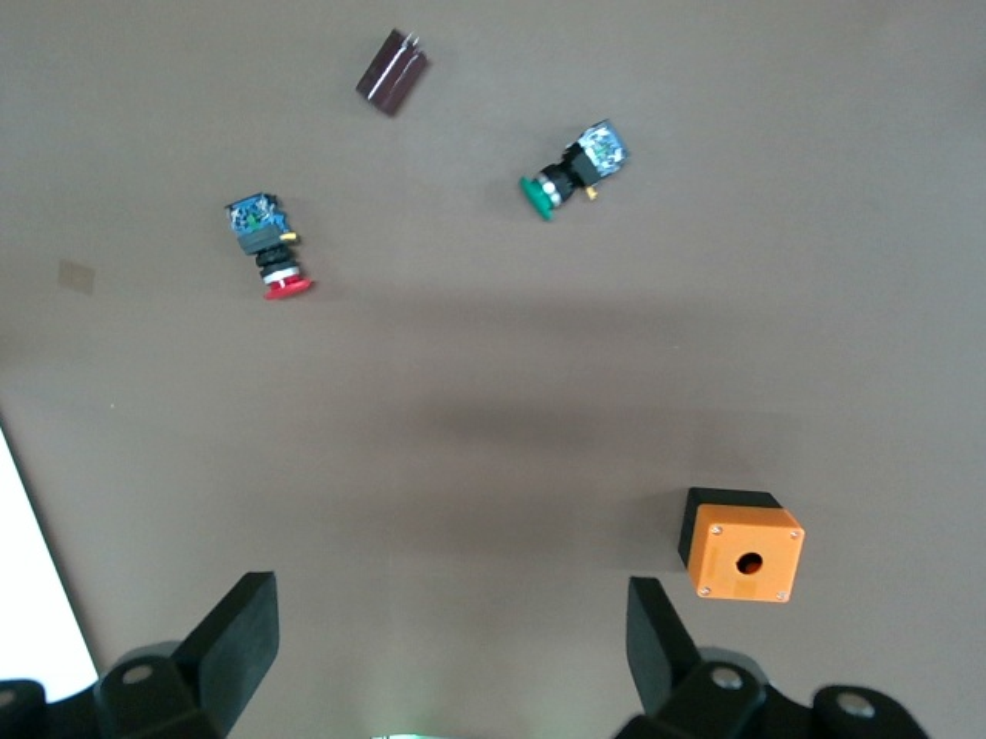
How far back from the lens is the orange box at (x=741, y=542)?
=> 48.4 centimeters
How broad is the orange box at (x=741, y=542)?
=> 9.6 centimeters
